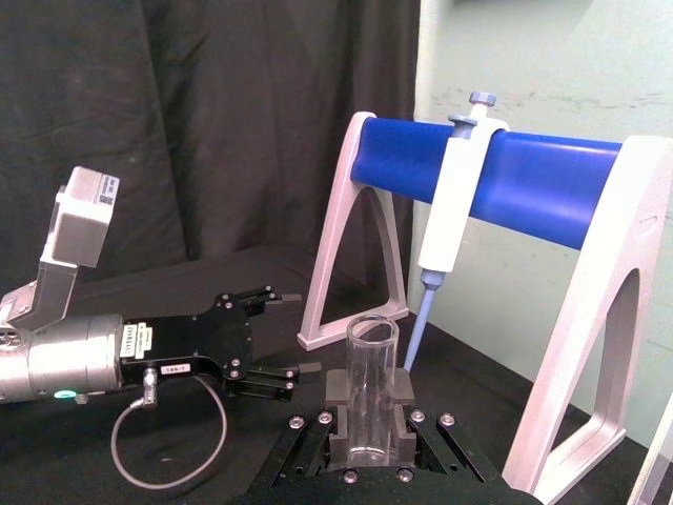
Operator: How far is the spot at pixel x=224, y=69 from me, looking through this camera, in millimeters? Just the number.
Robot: 668
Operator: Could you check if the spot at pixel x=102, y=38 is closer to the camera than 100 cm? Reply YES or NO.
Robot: YES.
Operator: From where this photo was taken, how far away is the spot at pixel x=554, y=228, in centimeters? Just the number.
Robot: 27.7
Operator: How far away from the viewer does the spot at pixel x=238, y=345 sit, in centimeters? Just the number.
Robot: 32.6
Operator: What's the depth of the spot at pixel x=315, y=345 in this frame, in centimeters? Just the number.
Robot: 50.8
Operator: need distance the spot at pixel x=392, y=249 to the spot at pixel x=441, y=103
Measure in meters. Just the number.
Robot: 0.438
